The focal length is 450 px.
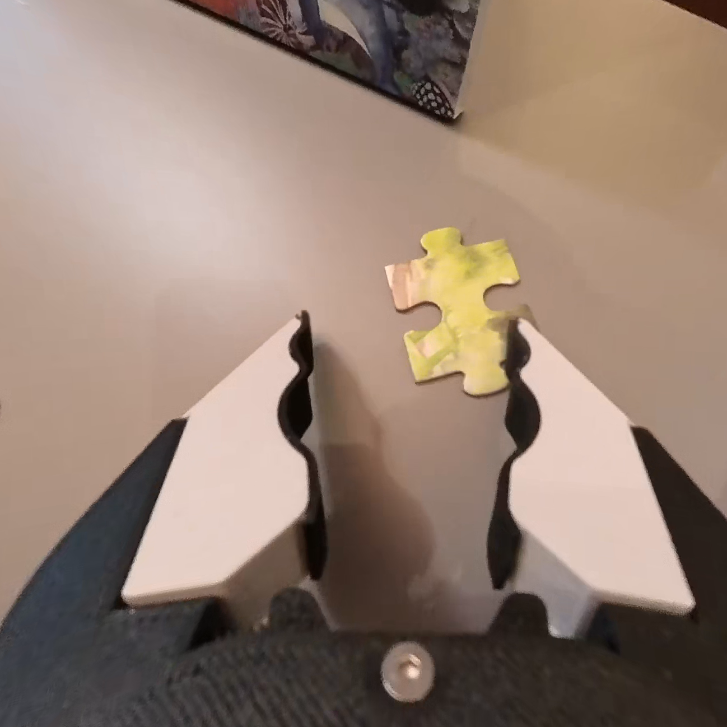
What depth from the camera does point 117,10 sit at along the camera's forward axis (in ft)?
0.717

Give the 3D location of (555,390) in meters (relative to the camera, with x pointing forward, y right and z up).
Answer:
(0.095, 0.043, -0.006)

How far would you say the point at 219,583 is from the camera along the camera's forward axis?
65 millimetres

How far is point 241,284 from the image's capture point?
0.171 metres

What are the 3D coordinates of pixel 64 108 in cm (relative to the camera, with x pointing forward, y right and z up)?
(20.4, -12.3, 10.7)

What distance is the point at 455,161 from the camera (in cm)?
17.7

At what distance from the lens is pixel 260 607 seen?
70mm

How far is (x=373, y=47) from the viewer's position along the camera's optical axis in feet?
0.577

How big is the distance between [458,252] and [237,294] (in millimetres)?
83

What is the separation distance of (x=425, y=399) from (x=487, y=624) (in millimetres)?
70

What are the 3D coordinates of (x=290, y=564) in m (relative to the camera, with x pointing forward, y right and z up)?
(0.072, -0.010, -0.031)

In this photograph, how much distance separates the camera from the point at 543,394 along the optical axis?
0.094 meters

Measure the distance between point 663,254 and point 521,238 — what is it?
5.3 cm

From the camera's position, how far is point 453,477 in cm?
14.3

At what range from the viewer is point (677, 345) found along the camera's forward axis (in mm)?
145
